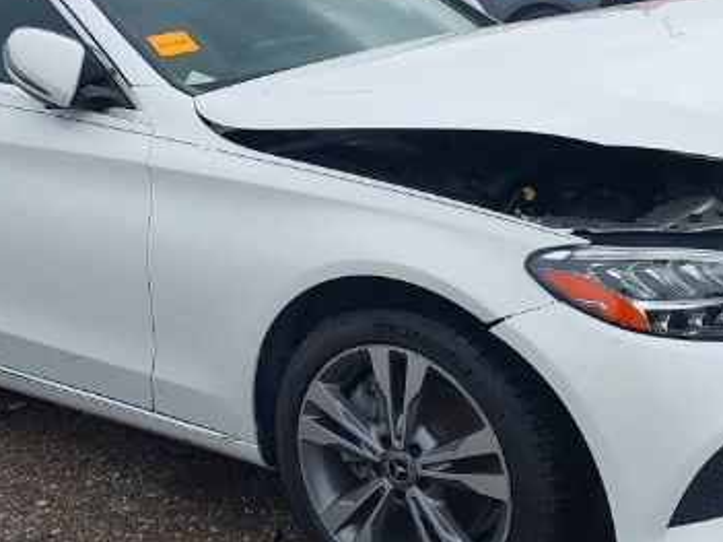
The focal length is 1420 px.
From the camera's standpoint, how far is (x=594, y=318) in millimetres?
2833

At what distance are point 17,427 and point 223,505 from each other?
0.91 metres

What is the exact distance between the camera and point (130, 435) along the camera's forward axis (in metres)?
4.36

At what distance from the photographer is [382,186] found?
3130 mm

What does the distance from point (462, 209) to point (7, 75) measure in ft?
5.04

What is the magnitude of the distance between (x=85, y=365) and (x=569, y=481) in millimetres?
1373

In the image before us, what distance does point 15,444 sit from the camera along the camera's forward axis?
14.2 ft

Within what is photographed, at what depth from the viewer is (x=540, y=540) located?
2.96m

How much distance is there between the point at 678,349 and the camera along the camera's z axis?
2811mm

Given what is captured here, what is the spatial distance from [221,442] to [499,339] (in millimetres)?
901

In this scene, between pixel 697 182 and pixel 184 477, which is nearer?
pixel 697 182

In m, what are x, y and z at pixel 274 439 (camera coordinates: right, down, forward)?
(-0.21, 0.40, 3.42)

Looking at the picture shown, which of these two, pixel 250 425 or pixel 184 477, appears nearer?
pixel 250 425

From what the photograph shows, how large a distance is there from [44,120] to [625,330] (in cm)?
171

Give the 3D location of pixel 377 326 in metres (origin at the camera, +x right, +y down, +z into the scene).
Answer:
(0.03, 0.12, 3.10)

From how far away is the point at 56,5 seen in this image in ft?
12.4

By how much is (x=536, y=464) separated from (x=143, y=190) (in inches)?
47.8

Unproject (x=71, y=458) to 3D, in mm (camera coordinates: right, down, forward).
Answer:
(-862, 554, 4217)

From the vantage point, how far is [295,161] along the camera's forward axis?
328 centimetres

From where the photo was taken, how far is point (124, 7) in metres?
3.79
